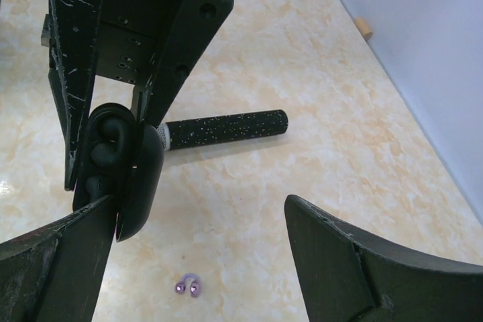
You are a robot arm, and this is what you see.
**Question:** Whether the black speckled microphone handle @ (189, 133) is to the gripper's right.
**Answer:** Nope.

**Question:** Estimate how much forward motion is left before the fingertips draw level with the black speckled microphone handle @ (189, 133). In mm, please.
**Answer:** About 206 mm.

